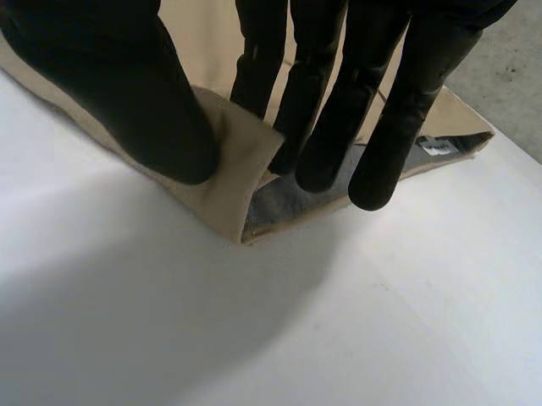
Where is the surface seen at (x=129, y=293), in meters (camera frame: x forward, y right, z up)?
(0.108, -0.045, -0.030)

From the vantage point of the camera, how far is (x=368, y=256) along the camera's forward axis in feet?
0.557

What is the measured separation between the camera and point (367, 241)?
17.8cm

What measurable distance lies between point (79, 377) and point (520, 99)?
67.6 centimetres

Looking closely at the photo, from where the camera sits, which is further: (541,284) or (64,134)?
(541,284)

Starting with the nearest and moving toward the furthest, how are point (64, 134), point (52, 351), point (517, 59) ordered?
point (52, 351) → point (64, 134) → point (517, 59)

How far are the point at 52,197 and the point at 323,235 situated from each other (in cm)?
11.6

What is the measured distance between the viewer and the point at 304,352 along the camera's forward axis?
0.121 meters

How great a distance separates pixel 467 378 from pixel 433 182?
0.549ft

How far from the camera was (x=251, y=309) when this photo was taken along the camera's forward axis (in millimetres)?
123

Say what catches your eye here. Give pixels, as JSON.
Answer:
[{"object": "shorts", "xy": [232, 182]}]

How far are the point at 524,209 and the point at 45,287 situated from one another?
1.332ft

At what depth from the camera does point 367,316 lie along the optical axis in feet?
0.470

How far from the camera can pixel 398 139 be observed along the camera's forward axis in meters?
0.112

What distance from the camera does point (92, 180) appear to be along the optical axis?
0.129 m

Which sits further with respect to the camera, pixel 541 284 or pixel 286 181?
pixel 541 284

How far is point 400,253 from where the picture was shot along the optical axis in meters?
0.184

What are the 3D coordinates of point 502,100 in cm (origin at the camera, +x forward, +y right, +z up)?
(55.2, 39.2, 16.7)
